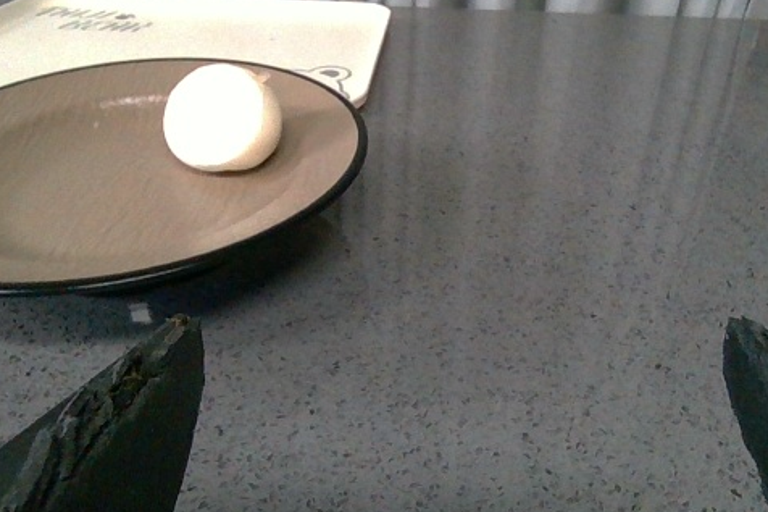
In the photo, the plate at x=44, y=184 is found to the left of the gripper.
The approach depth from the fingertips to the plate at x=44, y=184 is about 7.8 inches.
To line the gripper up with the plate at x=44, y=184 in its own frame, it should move 7.2 inches to the left and 3.4 inches down.
